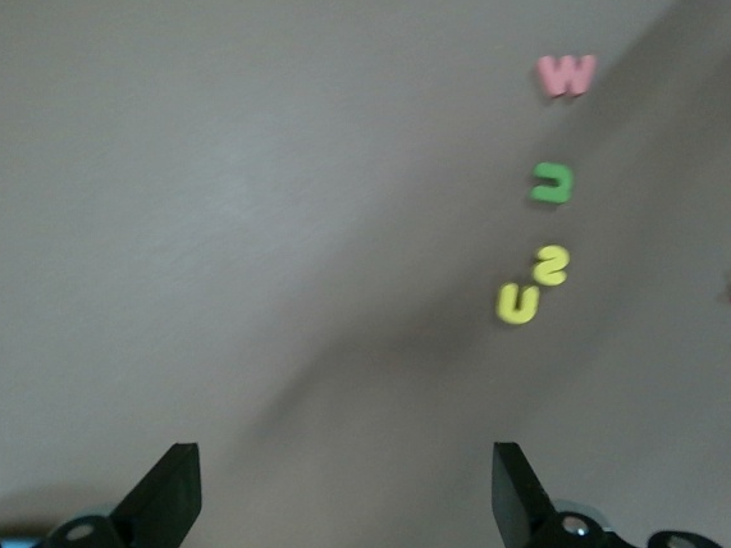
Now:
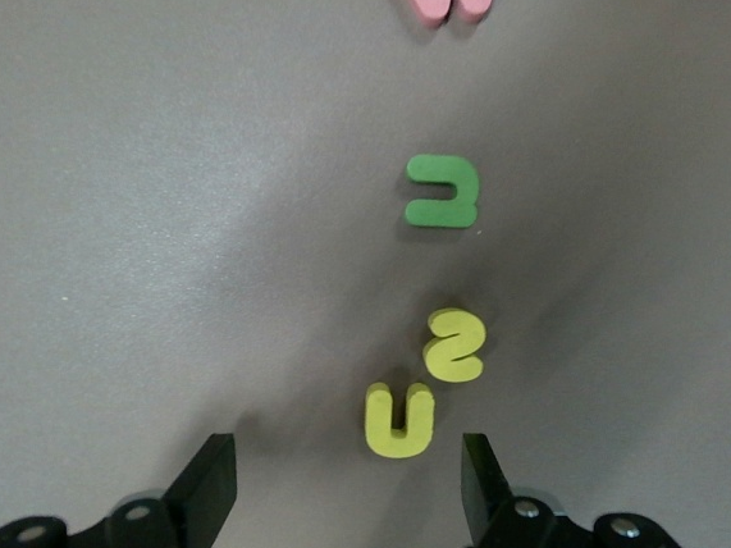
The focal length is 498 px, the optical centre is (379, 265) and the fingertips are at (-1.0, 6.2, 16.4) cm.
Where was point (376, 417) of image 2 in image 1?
[505, 300]
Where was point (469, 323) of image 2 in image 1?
[561, 252]
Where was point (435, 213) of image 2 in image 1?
[547, 194]
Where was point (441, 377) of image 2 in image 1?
[541, 282]
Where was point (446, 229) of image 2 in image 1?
[552, 203]
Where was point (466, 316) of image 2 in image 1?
[559, 248]
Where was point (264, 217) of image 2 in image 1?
[437, 190]
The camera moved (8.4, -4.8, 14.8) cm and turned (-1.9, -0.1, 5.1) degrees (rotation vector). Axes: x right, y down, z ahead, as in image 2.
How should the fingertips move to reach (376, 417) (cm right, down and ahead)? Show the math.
Match in image 1: (505, 300)
Lens distortion: small
Corrected for the turn = (505, 300) rotated by (1.9, 0.1, -5.1) degrees = (508, 272)
Disparity in y = 272 − 417 = -145 px
Pixels from centre = 272 − 265 = 7 px
Depth = (focal length × move down − pixels from centre × move ahead) / disparity = (498 × (-4.8) − 7 × 14.8) / (-145) = (-2390.4 − 103.6) / (-145) = -2494 / (-145) = 17.2 cm
Right of the camera = (x − centre x) × depth / focal length = (376 − 379) × 17.2 / 498 = -0.1 cm
Down from the camera = (y − centre y) × depth / focal length = (417 − 265) × 17.2 / 498 = 5.2 cm
Offset = (right, down, depth) − fingertips = (-0.1, 5.2, 17.2) − (-1.0, 6.2, 16.4) = (0.9, -1.0, 0.8) cm
Would the fingertips close on that exact spot? maybe
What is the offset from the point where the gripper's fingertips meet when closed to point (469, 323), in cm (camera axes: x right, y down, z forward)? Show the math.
Match in image 1: (561, 252)
Lens distortion: small
Corrected for the turn = (561, 252) rotated by (1.9, 0.1, -5.1) degrees = (560, 219)
Disparity in y = 219 − 323 = -104 px
Pixels from centre = 219 − 265 = -46 px
Depth = (focal length × move down − pixels from centre × move ahead) / disparity = (498 × (-4.8) − (-46) × 14.8) / (-104) = (-2390.4 − (-680.8)) / (-104) = -1709.6 / (-104) = 16.4 cm
Right of the camera = (x − centre x) × depth / focal length = (469 − 379) × 16.4 / 498 = 3.0 cm
Down from the camera = (y − centre y) × depth / focal length = (323 − 265) × 16.4 / 498 = 1.9 cm
Offset = (right, down, depth) − fingertips = (3.0, 1.9, 16.4) − (-1.0, 6.2, 16.4) = (4.0, -4.3, 0.0) cm
Would the fingertips close on that exact spot? no
